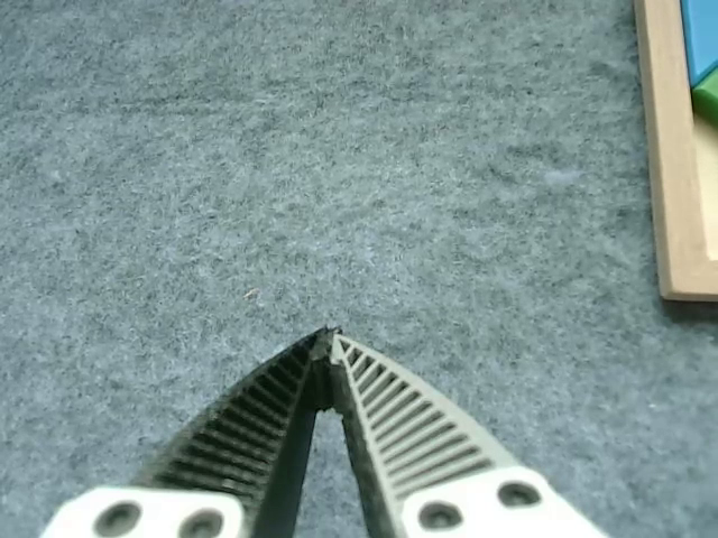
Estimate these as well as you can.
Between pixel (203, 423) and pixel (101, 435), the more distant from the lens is pixel (101, 435).
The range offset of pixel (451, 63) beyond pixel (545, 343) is 1.3 inches.
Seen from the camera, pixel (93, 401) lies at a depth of 6.6 inches.
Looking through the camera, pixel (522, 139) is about 6.5 inches away.
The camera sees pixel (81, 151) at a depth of 7.9 inches.
